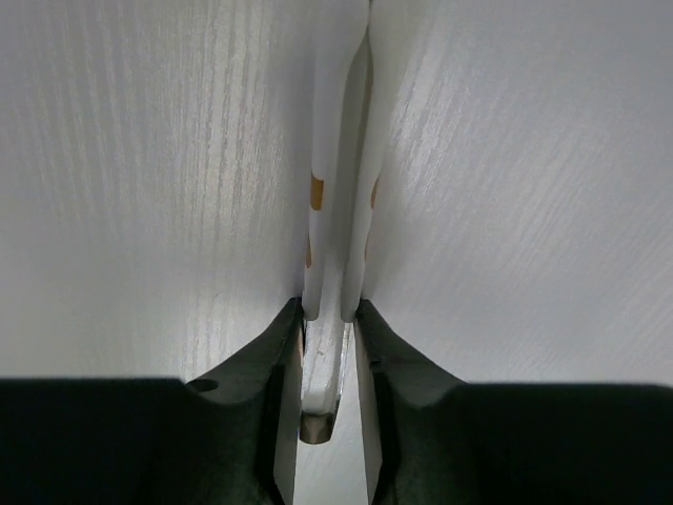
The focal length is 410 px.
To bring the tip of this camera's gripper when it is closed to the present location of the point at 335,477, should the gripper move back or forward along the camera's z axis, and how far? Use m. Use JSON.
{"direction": "forward", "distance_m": 0.069}

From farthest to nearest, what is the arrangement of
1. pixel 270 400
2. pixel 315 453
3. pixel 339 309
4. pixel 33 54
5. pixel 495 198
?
pixel 315 453 → pixel 339 309 → pixel 495 198 → pixel 33 54 → pixel 270 400

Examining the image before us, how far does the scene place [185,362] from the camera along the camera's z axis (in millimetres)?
165

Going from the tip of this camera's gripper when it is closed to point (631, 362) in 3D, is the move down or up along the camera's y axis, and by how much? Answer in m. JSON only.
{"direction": "down", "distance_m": 0.026}

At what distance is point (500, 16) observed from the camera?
0.320 ft

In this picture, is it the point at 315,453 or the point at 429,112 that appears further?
the point at 315,453

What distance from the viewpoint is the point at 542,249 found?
137 mm

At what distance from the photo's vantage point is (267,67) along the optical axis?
0.338ft

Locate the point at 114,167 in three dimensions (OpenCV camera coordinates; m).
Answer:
(-0.065, -0.026, 0.117)

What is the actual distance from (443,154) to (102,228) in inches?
4.23

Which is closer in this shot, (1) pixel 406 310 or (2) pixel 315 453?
(1) pixel 406 310

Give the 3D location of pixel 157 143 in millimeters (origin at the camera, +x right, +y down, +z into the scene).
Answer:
(-50, -31, 114)

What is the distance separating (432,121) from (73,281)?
129 mm

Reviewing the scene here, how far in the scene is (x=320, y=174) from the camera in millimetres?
118

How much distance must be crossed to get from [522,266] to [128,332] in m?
0.146

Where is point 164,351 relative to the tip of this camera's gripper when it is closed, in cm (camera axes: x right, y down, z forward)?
(-6.7, 1.8, 1.2)

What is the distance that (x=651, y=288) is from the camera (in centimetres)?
14.8

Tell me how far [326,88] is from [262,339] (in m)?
0.066

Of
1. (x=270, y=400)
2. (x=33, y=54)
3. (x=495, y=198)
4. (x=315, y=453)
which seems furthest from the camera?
(x=315, y=453)

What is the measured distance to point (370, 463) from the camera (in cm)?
8.8

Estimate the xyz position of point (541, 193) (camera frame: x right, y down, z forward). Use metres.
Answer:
(0.062, -0.019, 0.125)

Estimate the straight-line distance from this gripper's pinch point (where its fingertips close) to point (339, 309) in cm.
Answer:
0.3

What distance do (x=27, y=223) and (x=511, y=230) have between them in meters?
0.154

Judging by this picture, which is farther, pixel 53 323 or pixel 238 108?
pixel 53 323

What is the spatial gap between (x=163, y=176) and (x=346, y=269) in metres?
0.063

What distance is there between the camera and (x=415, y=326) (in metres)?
0.156

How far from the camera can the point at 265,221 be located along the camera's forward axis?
129 millimetres
